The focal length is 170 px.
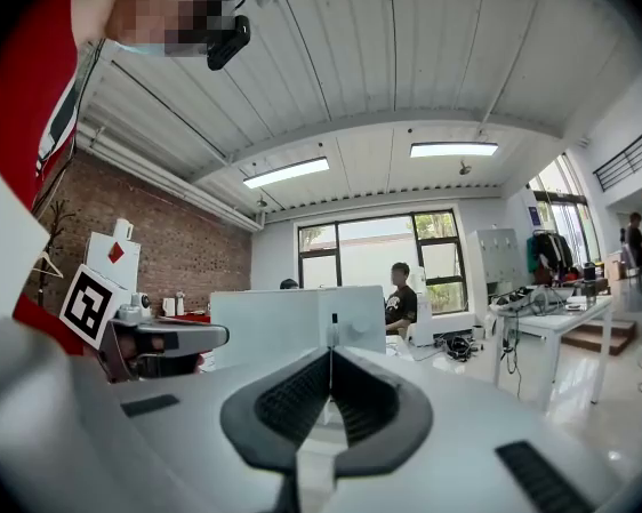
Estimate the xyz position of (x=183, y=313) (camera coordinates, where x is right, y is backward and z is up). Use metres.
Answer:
(-1.980, -2.046, -0.793)

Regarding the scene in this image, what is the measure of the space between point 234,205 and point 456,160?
4.10 meters

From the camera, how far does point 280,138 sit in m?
1.81

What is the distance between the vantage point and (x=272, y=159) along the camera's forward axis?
2.26 m

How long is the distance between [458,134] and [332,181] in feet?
6.62

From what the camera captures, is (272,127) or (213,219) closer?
(272,127)

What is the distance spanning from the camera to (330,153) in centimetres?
221.1

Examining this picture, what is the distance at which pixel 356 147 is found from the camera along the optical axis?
6.890 ft

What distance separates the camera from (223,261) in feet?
10.26

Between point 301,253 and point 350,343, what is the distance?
3504mm

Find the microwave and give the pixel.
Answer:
[297, 322]

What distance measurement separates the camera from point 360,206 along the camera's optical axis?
326.2 centimetres

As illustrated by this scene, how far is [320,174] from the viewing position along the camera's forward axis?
8.608 ft

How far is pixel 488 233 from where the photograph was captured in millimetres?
2181

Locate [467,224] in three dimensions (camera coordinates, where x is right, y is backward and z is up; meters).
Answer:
(2.815, -2.668, 0.649)

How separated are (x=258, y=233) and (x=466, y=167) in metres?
4.14

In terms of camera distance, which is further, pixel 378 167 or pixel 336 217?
pixel 336 217

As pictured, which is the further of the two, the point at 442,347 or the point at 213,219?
the point at 213,219
